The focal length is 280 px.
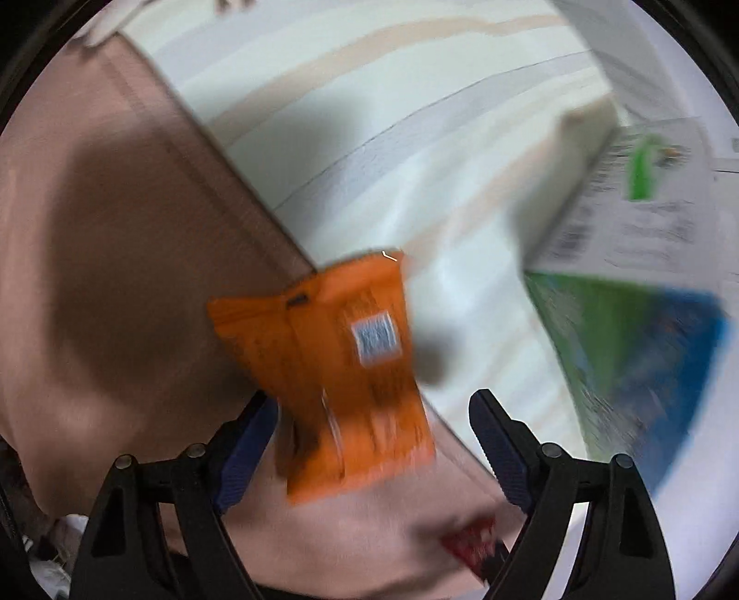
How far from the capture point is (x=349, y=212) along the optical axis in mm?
110

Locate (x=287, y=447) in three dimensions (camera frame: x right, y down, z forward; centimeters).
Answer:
(-4.0, 6.1, 12.6)

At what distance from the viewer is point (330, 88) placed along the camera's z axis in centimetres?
9.0

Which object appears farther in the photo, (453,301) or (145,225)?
(453,301)

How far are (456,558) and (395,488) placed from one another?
13.4cm

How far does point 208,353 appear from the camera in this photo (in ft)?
0.35

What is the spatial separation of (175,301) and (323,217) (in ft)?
0.23

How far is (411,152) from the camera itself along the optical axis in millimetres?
108

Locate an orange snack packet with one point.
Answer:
(342, 369)

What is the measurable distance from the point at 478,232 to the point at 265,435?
13.0 centimetres

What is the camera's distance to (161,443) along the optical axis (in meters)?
0.11

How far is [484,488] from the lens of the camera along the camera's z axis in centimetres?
17.2

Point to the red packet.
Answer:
[471,543]

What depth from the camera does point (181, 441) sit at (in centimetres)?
11.1

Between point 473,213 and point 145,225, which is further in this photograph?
point 473,213

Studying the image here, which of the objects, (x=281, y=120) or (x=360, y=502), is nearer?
(x=281, y=120)

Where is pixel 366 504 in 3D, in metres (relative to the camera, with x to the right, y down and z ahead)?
(-0.002, 0.111, 0.147)

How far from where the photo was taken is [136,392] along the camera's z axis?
99 millimetres

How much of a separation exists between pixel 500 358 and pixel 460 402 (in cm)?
3.4
